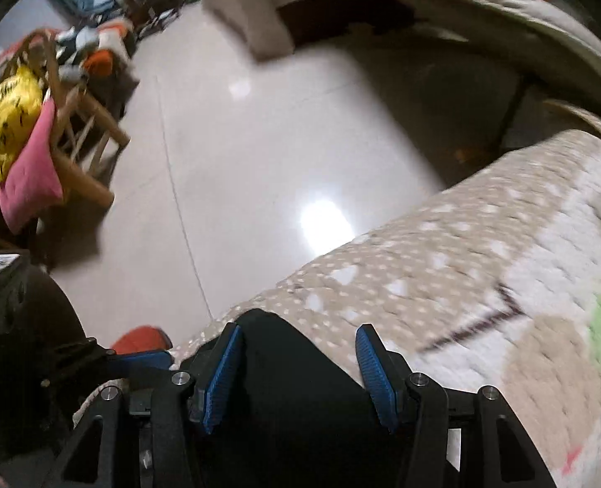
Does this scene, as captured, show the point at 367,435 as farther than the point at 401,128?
No

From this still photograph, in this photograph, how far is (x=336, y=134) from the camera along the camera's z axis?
57.7 centimetres

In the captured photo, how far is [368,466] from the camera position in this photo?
0.071 metres

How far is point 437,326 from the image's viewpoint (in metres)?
0.101

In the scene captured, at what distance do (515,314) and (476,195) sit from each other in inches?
3.38

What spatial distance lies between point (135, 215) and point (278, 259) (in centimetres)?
44.7

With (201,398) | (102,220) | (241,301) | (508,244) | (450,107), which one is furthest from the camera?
(102,220)

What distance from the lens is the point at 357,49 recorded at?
27.25 inches

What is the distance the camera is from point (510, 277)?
97 mm

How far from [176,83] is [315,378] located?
1113mm

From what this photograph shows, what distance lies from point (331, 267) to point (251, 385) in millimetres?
81

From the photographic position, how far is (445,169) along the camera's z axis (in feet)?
1.626

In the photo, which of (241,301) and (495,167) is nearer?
(495,167)

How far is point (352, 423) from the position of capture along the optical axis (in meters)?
0.084

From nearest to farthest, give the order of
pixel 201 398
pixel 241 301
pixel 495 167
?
pixel 201 398 < pixel 495 167 < pixel 241 301

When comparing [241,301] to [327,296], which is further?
[241,301]

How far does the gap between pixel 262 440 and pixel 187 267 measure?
1.679ft

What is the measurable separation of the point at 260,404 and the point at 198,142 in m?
0.714

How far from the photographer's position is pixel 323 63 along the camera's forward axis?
68.3 cm

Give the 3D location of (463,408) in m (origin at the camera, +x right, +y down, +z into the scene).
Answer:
(0.054, 0.052, 0.058)

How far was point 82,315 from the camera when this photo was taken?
1.804ft

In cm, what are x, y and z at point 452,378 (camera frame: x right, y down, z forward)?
(6.7, 5.8, 8.6)

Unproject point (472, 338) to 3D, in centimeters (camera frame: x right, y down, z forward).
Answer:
(7.9, 4.1, 9.1)
